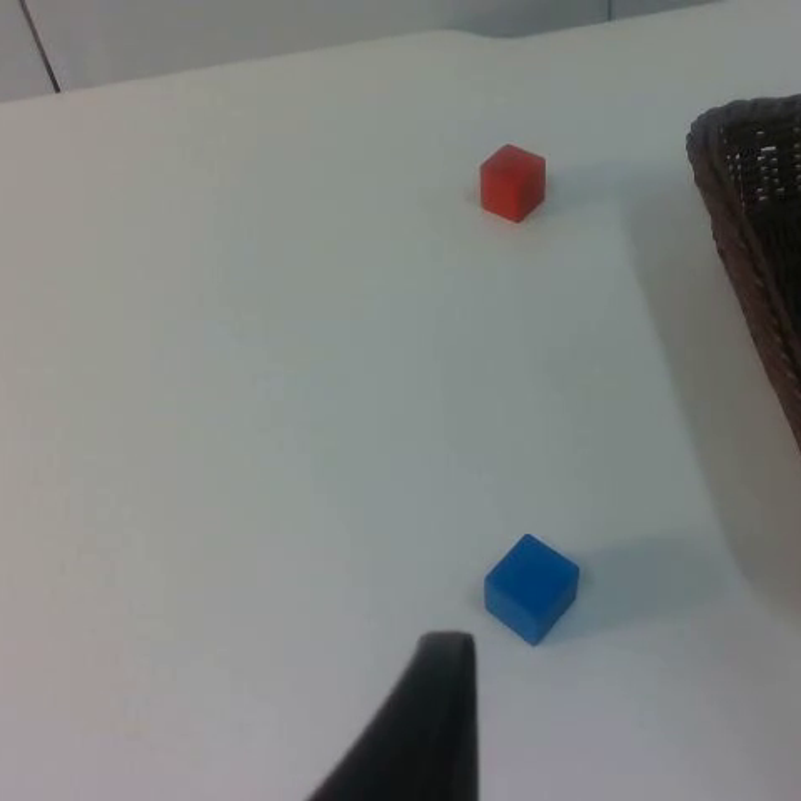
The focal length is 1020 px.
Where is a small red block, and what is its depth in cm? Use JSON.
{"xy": [511, 181], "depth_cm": 58.1}
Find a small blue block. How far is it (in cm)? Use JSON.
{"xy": [529, 588], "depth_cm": 41.7}
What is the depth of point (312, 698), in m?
0.414
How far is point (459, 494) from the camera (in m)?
0.477
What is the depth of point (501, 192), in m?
0.591
